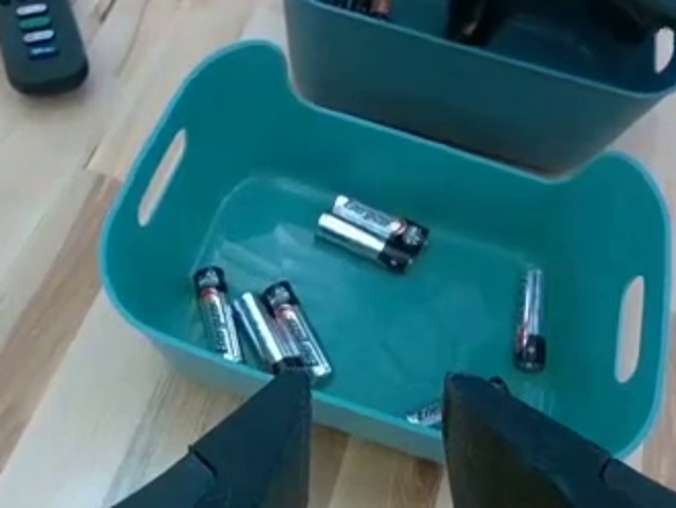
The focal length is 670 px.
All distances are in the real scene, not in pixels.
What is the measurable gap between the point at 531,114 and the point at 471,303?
0.319 feet

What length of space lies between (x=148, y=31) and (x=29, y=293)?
17.4 cm

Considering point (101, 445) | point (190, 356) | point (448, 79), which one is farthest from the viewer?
point (448, 79)

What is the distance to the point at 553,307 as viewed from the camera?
0.319 meters

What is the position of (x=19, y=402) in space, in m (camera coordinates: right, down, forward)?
(-0.136, 0.063, 0.276)

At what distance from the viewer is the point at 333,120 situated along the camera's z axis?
0.316 metres

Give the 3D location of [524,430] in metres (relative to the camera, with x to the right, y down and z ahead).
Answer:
(0.023, 0.022, 0.080)

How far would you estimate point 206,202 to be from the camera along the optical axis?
320 millimetres

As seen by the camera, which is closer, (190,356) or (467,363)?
(190,356)

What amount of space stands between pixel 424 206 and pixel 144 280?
0.142 meters

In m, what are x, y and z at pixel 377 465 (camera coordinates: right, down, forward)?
(0.017, 0.091, 0.283)

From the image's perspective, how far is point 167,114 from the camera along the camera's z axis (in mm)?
269

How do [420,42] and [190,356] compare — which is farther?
[420,42]

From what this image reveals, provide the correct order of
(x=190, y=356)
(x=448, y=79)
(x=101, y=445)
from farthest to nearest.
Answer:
(x=448, y=79), (x=101, y=445), (x=190, y=356)

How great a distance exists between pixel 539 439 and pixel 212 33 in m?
0.365

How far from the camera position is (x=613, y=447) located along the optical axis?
0.226 metres

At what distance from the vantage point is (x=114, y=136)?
350 mm

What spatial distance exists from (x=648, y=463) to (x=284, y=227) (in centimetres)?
20.3

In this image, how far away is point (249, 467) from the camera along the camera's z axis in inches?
2.76

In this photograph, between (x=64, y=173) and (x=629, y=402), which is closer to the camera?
(x=629, y=402)

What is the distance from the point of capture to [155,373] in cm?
29.1

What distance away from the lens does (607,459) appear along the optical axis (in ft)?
0.238

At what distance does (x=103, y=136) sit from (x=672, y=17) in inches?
10.82
